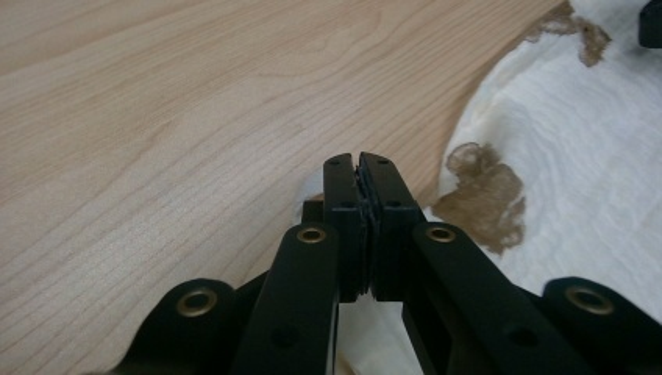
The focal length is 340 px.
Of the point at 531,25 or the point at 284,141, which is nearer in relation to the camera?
the point at 284,141

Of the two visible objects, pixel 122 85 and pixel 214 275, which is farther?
pixel 122 85

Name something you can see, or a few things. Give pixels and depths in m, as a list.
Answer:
- cloth (576,157): 0.167 m

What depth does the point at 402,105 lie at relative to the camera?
0.532 ft

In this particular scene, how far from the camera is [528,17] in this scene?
198 millimetres

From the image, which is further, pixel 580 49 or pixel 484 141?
pixel 580 49

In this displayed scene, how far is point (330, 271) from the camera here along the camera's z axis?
0.212 feet

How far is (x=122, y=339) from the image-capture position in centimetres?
11.2

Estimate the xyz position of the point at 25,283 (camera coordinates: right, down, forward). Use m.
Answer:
(-0.103, 0.032, 0.114)

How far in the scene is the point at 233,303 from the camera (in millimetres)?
60

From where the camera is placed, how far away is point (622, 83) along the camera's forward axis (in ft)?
0.624

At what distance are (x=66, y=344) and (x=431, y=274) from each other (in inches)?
4.70

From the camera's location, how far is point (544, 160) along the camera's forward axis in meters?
0.163

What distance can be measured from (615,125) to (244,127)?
191 mm

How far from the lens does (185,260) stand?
12.4cm

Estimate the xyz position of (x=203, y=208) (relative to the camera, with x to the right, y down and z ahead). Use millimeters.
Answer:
(-49, 8, 131)

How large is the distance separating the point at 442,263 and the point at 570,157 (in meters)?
0.143

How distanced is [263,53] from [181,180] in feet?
0.235
